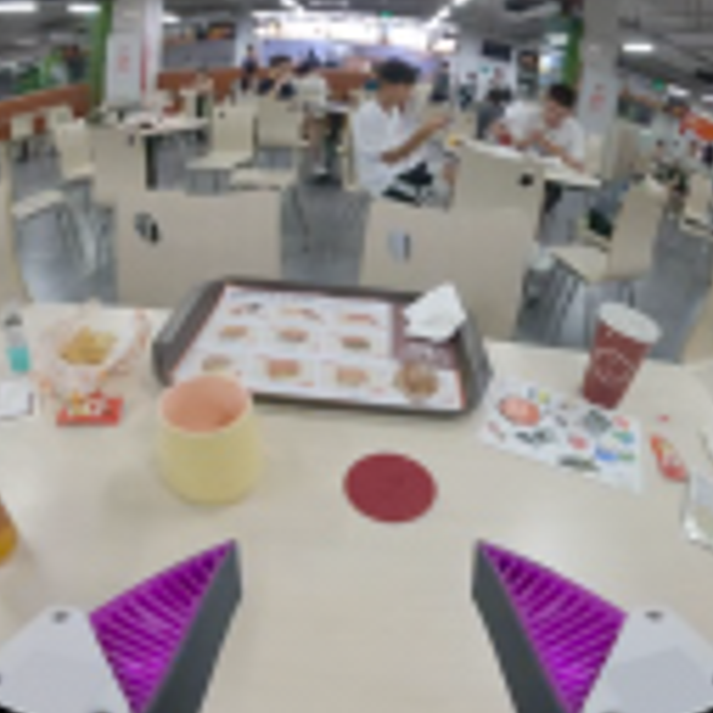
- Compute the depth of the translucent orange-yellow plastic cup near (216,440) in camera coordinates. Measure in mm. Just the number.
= 392
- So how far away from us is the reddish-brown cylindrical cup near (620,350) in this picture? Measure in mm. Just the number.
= 557
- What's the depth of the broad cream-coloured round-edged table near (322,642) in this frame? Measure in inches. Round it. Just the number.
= 13
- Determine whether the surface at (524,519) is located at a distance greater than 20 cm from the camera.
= Yep.
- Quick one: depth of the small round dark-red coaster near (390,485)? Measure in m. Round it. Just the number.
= 0.47
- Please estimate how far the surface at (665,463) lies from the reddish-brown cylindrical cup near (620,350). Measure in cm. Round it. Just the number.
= 16
